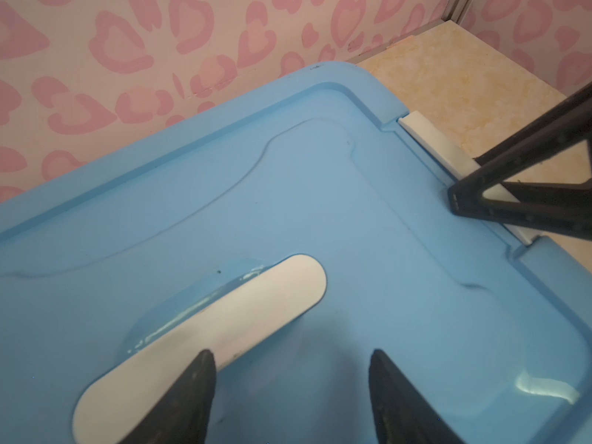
Prompt: What is the depth value of the spot at pixel 352,120?
Response: 16.3 cm

Prompt: ok so the spot at pixel 395,130 and the blue lid near 328,215, which one is further away from the camera in this shot
Response: the spot at pixel 395,130

Prompt: What's the length of the vector from the spot at pixel 336,384 to the blue lid near 328,215?
Response: 7.3 cm

Prompt: How much farther from the camera is the spot at pixel 424,141 than the spot at pixel 362,399?
Response: 5.2 cm

Prompt: What distance is the spot at pixel 288,281 from the camera at?
Response: 11.6 cm

Prompt: how far the spot at pixel 352,120 from the spot at pixel 362,399
Response: 14.3 cm

Prompt: Between the spot at pixel 581,78 and the spot at pixel 336,384, what's closest to the camera?
Response: the spot at pixel 336,384

Prompt: How much is the distance from the spot at pixel 288,281 to the spot at pixel 395,130?
Response: 11.3 cm

